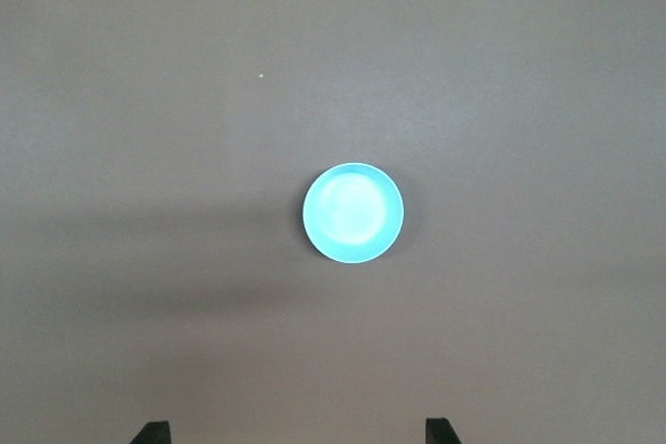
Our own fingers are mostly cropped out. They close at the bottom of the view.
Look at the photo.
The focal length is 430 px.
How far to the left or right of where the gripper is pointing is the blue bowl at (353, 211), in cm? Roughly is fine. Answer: 5cm right
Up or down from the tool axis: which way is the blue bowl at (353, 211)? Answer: up
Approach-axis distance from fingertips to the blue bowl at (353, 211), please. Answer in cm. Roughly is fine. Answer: 40cm
